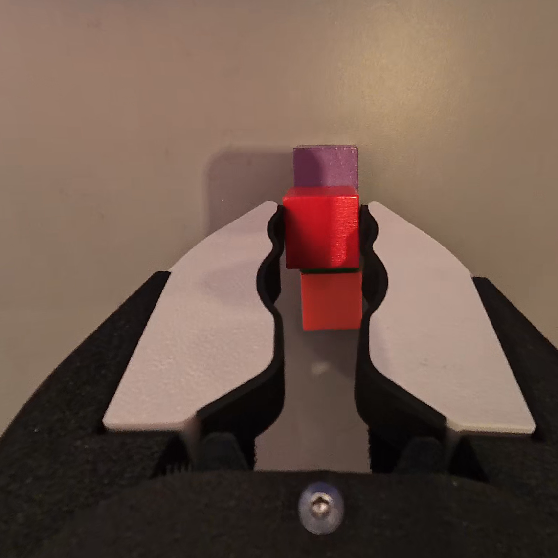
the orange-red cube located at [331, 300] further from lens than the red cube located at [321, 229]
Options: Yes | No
Yes
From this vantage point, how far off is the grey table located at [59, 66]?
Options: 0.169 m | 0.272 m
0.169 m
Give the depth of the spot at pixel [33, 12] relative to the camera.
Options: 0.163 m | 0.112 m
0.163 m
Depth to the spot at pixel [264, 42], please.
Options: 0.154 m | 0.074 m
0.154 m
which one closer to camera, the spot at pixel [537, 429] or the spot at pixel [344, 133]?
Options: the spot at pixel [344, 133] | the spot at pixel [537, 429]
the spot at pixel [537, 429]
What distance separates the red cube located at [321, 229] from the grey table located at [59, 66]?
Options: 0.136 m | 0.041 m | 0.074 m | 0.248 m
0.136 m
